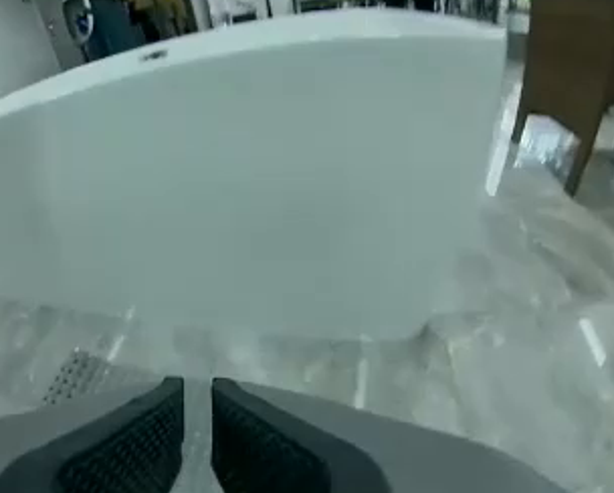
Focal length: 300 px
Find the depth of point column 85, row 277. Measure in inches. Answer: 22.4
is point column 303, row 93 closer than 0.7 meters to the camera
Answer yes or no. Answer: yes
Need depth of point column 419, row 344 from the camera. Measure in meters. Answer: 0.674
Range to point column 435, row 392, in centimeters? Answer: 59.8
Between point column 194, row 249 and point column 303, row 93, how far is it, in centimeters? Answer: 31.0
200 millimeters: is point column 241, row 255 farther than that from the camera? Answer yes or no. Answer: yes
